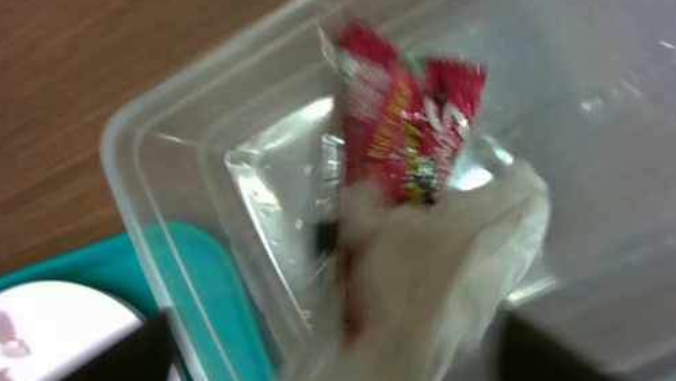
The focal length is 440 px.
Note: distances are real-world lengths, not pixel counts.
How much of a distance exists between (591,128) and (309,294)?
0.616 ft

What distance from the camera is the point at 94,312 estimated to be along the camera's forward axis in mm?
277

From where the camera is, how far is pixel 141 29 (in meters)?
0.292

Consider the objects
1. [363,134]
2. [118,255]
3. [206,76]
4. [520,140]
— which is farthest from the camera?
[118,255]

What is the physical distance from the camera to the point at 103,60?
11.68 inches

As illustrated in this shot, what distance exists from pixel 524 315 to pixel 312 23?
0.656 ft

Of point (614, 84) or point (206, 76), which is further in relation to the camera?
point (614, 84)

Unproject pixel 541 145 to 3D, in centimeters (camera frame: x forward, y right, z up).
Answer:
(24.9, 11.5, 2.6)

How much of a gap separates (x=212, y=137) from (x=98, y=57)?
10.9 cm

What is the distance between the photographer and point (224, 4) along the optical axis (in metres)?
0.283

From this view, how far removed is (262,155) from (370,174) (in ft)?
0.254

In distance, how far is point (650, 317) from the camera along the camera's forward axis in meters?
0.247

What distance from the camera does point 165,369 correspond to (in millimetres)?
84

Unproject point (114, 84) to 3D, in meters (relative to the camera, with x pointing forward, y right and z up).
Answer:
(0.296, -0.153, 0.072)

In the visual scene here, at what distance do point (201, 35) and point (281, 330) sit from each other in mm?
196

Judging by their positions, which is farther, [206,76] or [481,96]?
[481,96]

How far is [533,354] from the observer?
0.245ft

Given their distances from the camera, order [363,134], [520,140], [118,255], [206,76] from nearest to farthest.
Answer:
[206,76], [363,134], [520,140], [118,255]

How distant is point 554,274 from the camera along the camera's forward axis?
0.249 metres

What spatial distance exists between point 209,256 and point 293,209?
0.059 m

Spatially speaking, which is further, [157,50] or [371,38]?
[157,50]

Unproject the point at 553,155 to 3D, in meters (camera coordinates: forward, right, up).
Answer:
(0.248, 0.122, 0.020)

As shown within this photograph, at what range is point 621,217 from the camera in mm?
244
